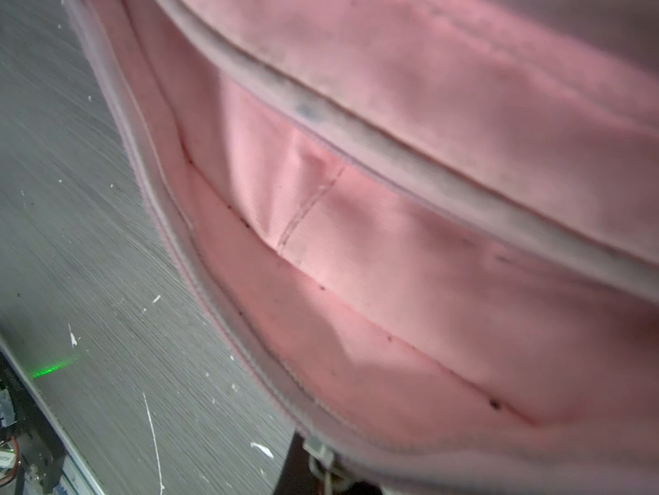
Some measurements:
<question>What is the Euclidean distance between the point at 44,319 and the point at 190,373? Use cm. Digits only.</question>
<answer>19.5</answer>
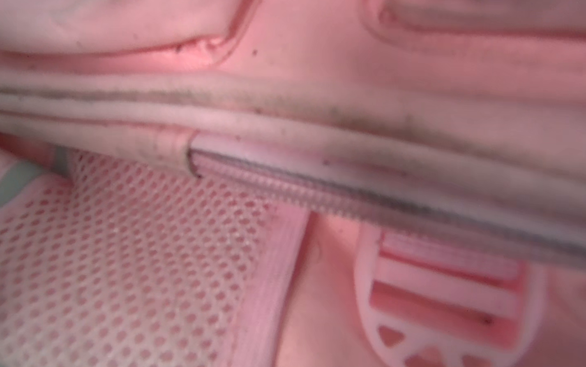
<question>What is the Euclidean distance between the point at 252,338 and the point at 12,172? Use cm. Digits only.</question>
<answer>8.1</answer>
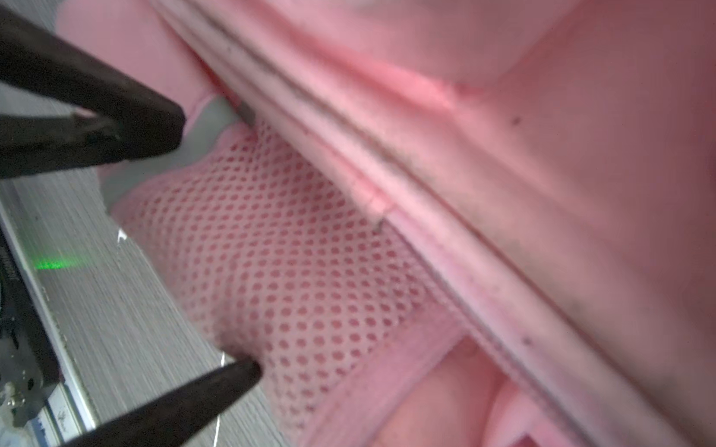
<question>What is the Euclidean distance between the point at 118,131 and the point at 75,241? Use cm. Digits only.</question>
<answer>18.5</answer>
